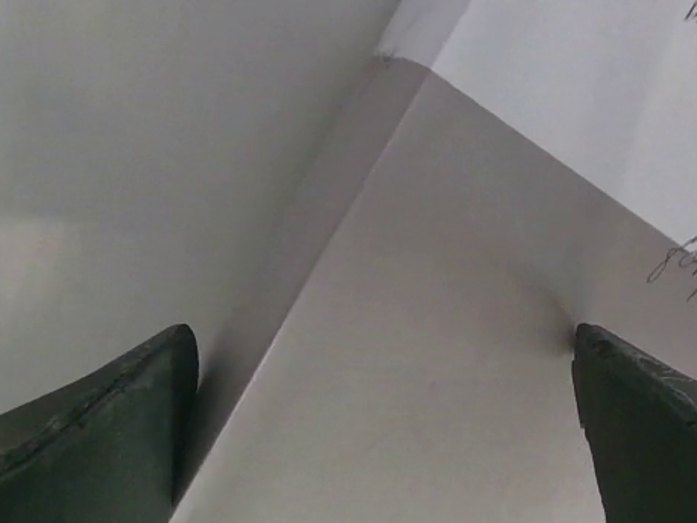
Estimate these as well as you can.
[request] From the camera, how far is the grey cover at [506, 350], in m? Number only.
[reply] 0.152
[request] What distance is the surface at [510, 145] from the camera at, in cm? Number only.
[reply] 13.5
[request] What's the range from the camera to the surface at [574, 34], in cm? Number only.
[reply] 13.2
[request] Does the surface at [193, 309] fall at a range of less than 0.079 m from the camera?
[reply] No.
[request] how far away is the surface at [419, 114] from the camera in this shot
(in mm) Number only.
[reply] 130
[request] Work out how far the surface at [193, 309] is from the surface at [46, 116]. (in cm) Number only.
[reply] 6.5
